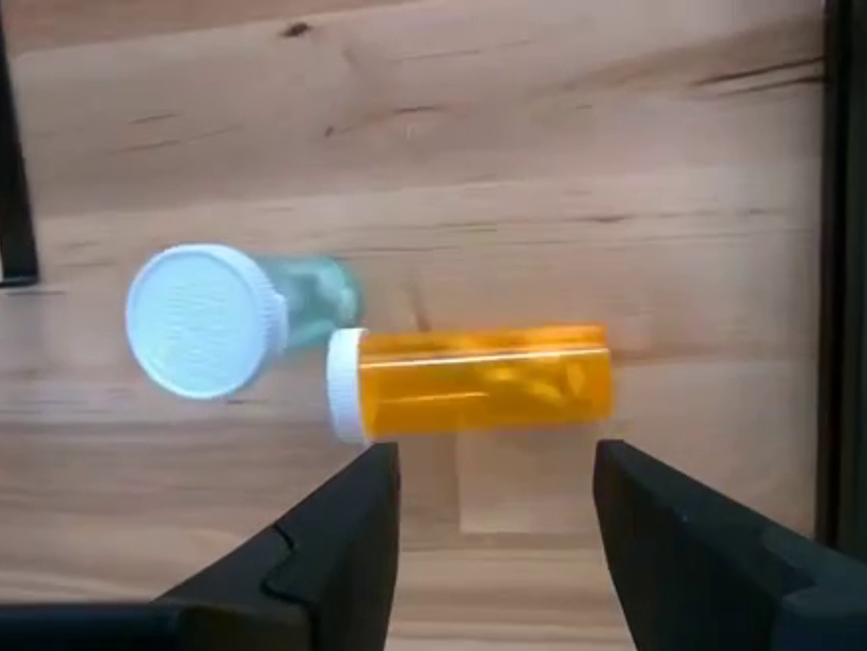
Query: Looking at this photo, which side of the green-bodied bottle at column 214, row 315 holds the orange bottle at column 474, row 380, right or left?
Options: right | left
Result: right
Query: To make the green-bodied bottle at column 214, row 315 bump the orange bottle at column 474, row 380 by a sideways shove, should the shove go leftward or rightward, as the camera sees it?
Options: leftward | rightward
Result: rightward
